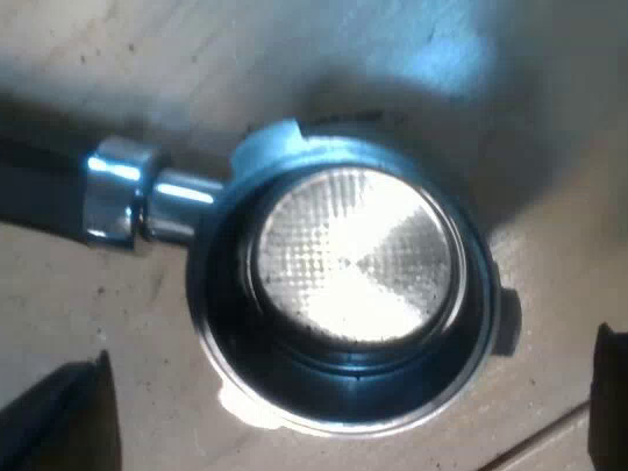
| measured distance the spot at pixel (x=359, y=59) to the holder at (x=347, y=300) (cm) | 5.2 |
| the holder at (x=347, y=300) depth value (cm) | 15.1 |
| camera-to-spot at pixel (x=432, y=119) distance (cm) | 15.6 |
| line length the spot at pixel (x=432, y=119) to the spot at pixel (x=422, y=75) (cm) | 1.0 |
